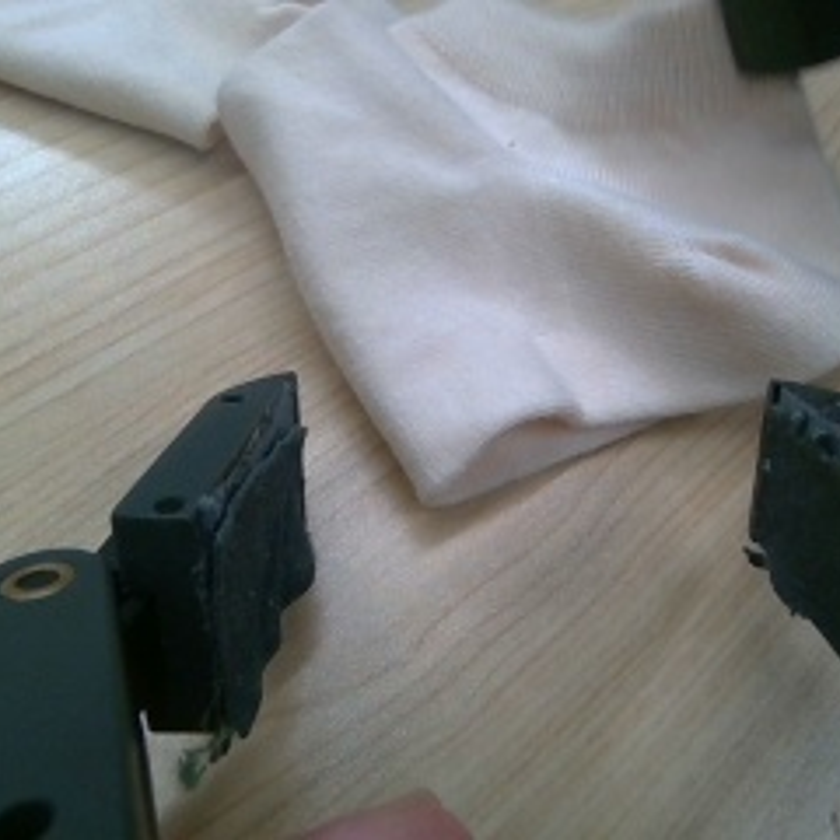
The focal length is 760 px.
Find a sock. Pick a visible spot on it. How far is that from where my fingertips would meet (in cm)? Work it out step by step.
Where the fingertips would meet: at (520, 470), depth ~ 11.4 cm
Sock: at (561, 218), depth ~ 11.8 cm
Forward = object depth - fingertip depth = 11.8 - 11.4 = 0.4 cm
Right of the fingertips ~ 0.7 cm
Down from the fingertips ~ -3.9 cm
Total distance = sqrt(forward**2 + right**2 + down**2) = sqrt(0.4**2 + 0.7**2 + (-3.9)**2) = 4.0 cm
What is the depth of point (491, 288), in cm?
12.0
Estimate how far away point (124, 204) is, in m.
0.13
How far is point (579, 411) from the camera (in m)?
0.12
